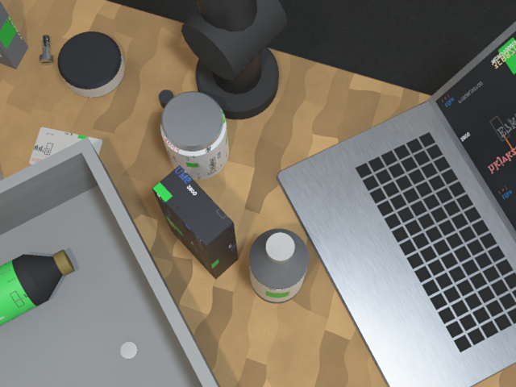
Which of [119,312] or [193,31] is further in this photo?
[119,312]

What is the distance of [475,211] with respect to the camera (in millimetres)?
962

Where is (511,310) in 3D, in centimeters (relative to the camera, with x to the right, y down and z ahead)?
(31.0, 14.4, 92.5)

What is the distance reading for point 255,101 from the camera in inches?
38.69

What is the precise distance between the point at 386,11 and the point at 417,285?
38.77 inches

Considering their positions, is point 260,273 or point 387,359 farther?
point 387,359

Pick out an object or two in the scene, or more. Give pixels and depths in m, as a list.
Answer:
- bottle [277, 265]: 0.802 m
- bolt [46, 52]: 1.027 m

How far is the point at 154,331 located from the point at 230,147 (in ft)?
0.849

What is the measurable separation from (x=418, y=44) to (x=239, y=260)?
0.965 meters

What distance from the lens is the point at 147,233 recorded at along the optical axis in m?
0.967

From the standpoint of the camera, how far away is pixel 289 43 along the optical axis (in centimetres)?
173.1

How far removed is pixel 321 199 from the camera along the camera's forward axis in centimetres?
96.8

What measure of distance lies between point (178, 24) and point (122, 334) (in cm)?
43.2

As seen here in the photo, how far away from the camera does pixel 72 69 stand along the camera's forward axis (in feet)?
3.268

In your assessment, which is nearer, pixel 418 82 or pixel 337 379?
pixel 337 379

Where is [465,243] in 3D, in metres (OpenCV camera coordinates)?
(0.261, 0.062, 0.951)

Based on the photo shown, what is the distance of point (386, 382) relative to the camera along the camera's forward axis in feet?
2.962

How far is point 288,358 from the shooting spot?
0.921 meters
